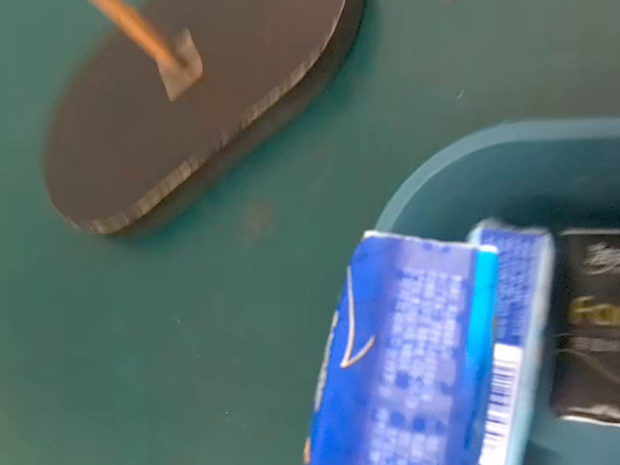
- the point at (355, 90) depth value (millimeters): 302
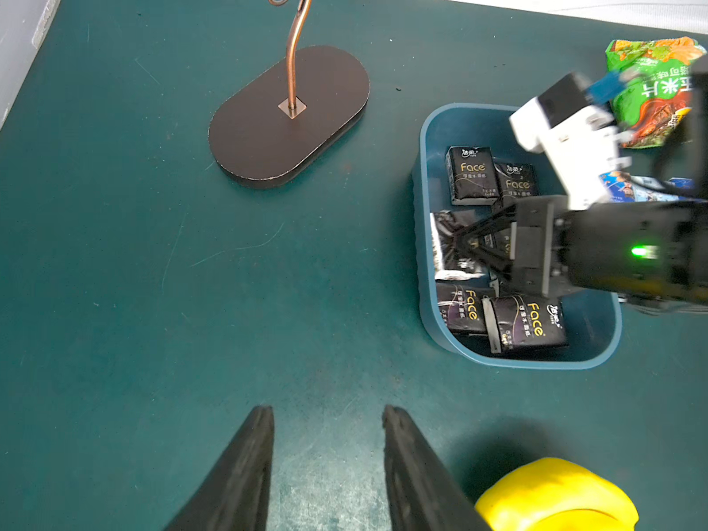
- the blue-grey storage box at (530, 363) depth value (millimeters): 246
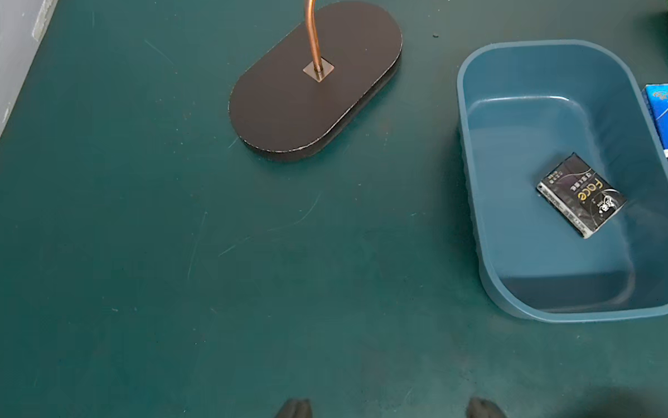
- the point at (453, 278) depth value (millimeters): 320
